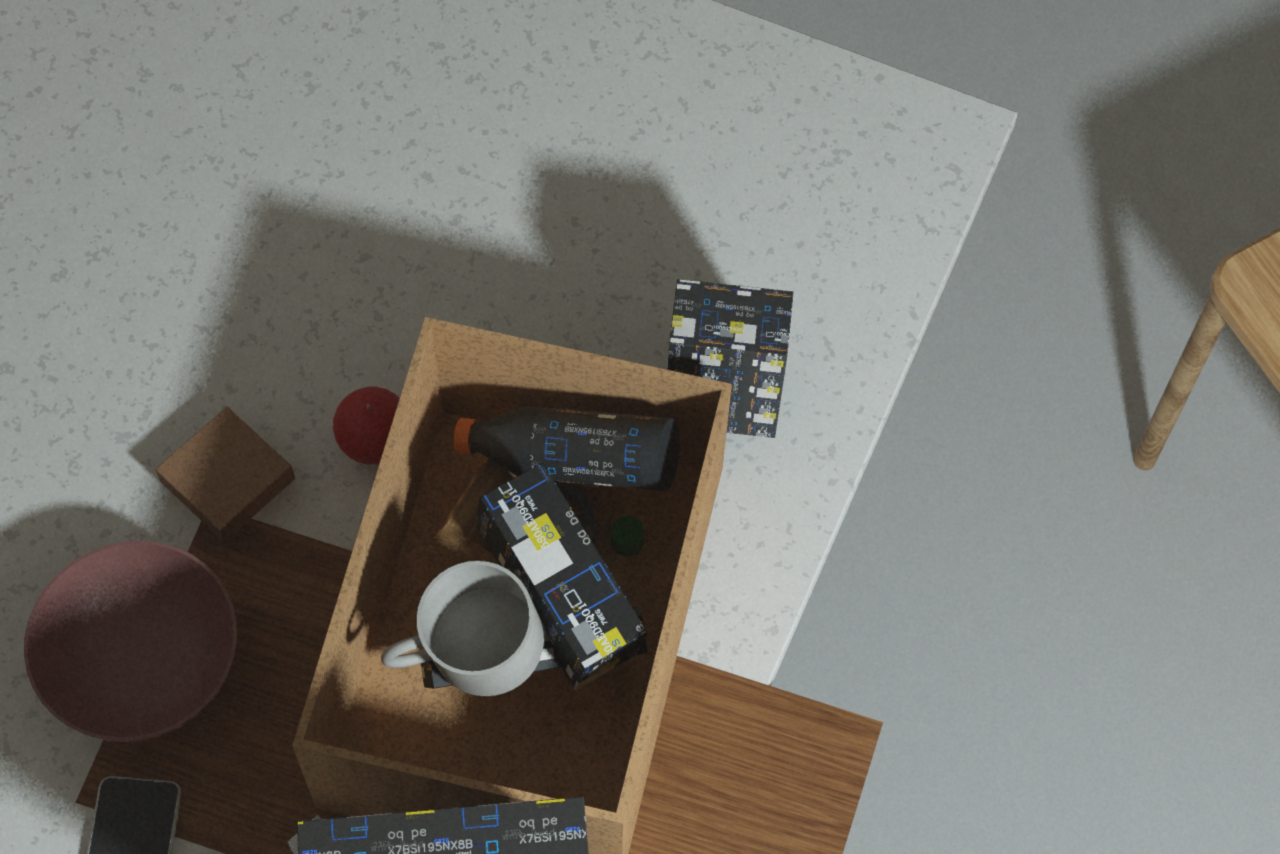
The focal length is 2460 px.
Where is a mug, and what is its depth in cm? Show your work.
Pixel: (475, 630)
Edge pixels: (418, 607), (542, 648)
Size in the image = √((542 - 418)² + (648 - 607)²) = 131 px
Actual size ≈ 10.2 cm
Depth = focal length × actual size / size in the image = 2460 × 10.2 / 131 = 191.5 cm
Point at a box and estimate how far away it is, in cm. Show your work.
Pixel: (560, 574)
Edge pixels: (503, 484), (614, 667)
Size in the image = √((614 - 503)² + (667 - 484)²) = 214 px
Actual size ≈ 17.1 cm
Depth = focal length × actual size / size in the image = 2460 × 17.1 / 214 = 196.6 cm
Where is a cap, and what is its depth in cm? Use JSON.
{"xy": [627, 536], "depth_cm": 211.3}
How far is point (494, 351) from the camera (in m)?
2.05
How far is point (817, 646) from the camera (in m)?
2.91
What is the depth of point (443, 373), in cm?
211.4
